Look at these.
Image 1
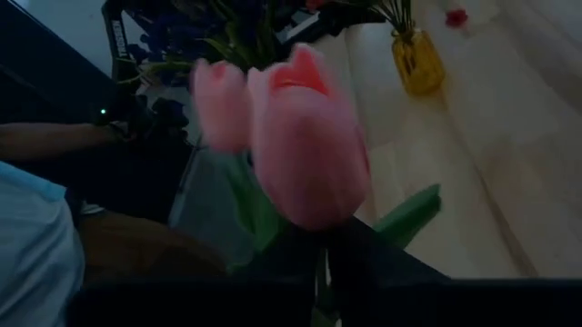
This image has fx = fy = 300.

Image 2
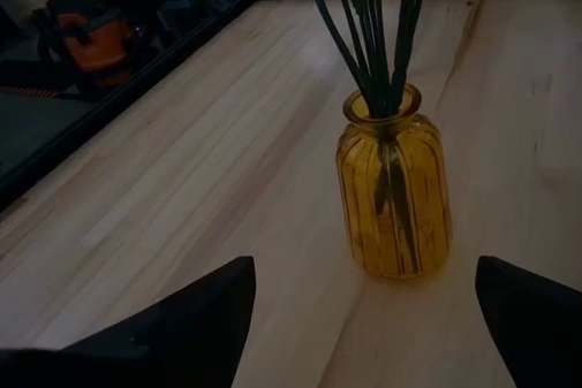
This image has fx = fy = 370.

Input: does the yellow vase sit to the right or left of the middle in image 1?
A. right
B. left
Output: A
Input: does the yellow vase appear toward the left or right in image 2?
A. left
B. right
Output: B
